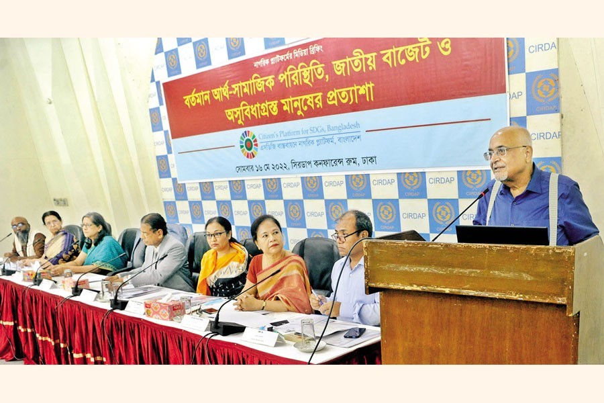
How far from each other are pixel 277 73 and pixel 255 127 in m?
0.45

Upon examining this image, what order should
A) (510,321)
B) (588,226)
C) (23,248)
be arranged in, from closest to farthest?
(510,321), (588,226), (23,248)

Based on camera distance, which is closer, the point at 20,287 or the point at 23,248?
the point at 20,287

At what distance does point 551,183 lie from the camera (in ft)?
7.69

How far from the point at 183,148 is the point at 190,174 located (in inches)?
8.8

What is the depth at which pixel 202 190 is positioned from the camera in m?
4.73

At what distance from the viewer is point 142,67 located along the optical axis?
4.93 m

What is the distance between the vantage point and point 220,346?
8.22ft

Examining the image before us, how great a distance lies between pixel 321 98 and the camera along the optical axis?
12.3 ft

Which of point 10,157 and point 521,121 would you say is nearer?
point 521,121

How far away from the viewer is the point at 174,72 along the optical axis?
4.66 metres

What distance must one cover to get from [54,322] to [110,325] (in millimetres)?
807

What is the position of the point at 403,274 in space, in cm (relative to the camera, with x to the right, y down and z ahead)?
(27, 20, 154)

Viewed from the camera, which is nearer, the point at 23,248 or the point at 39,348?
the point at 39,348

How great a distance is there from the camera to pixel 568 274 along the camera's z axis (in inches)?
50.6

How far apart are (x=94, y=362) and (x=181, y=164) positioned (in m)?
1.91

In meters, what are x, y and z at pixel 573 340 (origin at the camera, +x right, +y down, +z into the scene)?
(0.63, 0.32, 1.33)

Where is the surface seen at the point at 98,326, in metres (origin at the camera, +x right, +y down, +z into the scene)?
(-1.18, 0.72, 3.32)

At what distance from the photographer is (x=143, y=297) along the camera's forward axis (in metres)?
3.46

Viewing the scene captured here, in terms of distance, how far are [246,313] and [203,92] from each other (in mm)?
2196

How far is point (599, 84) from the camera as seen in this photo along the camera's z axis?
8.64 feet

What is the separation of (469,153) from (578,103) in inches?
23.3

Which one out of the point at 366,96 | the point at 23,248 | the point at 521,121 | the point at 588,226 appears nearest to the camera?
the point at 588,226
